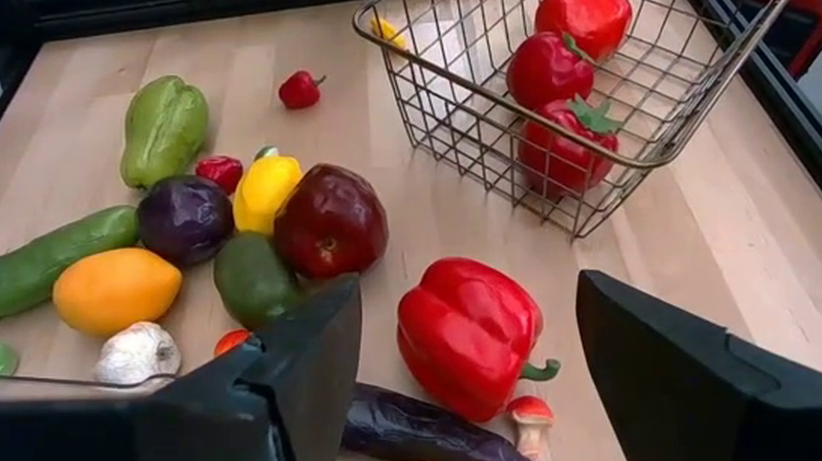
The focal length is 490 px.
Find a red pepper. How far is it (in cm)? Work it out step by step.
Pixel: (471, 318)
Endpoints: (427, 270), (512, 395)
Span in pixels = sqrt((512 - 427)^2 + (395 - 270)^2) = 151 px
True span: about 8.1 cm
Distance = focal length * true span / span in pixels = 490 * 8.1 / 151 = 26.3 cm
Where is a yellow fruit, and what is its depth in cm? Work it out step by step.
Pixel: (115, 290)
Endpoints: (105, 252), (129, 324)
Span in pixels = sqrt((129 - 105)^2 + (324 - 252)^2) = 76 px
True span: about 5.0 cm
Distance = focal length * true span / span in pixels = 490 * 5.0 / 76 = 32.2 cm
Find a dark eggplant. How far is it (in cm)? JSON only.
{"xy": [400, 430], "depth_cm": 26.6}
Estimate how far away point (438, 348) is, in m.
0.257
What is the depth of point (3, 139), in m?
0.479
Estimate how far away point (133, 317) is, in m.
0.318
